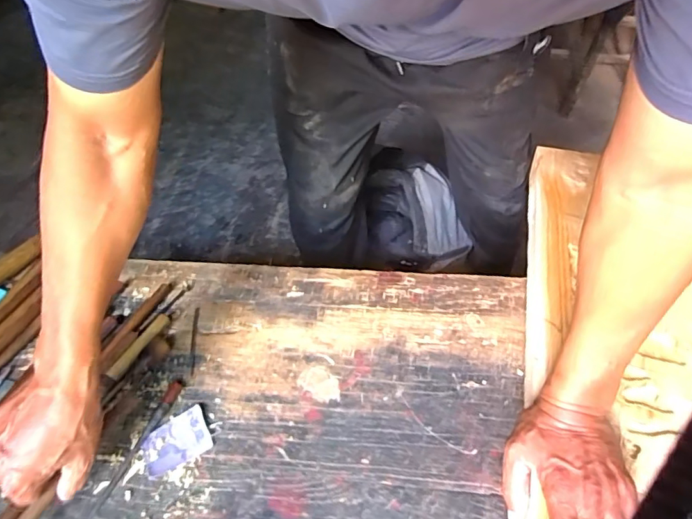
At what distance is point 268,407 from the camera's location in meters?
0.60

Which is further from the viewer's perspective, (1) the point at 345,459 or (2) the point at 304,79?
(2) the point at 304,79

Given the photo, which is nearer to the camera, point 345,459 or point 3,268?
point 345,459

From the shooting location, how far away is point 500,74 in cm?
59.7

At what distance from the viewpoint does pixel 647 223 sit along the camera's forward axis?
0.34 metres

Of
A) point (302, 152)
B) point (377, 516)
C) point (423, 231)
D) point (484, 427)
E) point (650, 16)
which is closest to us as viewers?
point (650, 16)

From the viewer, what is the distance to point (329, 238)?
3.073 ft

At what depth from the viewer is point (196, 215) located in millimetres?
1609

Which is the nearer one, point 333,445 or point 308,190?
point 333,445

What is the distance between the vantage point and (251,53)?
236.7 cm

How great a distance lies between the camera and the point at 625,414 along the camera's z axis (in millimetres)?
512

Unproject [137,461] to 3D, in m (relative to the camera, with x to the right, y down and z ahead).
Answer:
(-0.233, 0.222, 0.561)

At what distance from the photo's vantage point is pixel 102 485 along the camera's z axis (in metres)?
0.55

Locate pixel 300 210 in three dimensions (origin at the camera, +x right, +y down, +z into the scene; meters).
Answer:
(-0.082, -0.094, 0.866)

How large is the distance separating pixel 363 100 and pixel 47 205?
0.44m

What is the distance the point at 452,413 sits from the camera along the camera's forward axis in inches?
22.96

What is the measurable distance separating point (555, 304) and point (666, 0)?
43.4 cm

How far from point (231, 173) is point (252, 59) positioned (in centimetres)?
98.8

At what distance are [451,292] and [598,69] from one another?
1.74m

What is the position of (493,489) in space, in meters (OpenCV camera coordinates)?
(0.157, 0.238, 0.526)

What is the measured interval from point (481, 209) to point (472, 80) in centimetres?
41.8

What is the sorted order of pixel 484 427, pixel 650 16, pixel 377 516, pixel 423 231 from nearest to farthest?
pixel 650 16 → pixel 377 516 → pixel 484 427 → pixel 423 231

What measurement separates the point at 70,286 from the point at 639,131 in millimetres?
469
